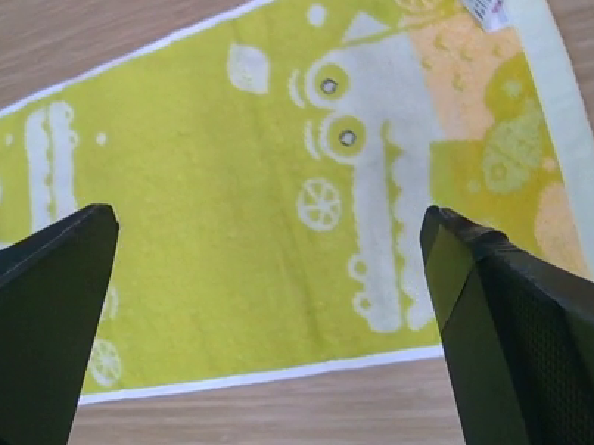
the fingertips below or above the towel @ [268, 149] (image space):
below
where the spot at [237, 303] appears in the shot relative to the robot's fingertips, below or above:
below
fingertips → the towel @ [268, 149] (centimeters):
23.1
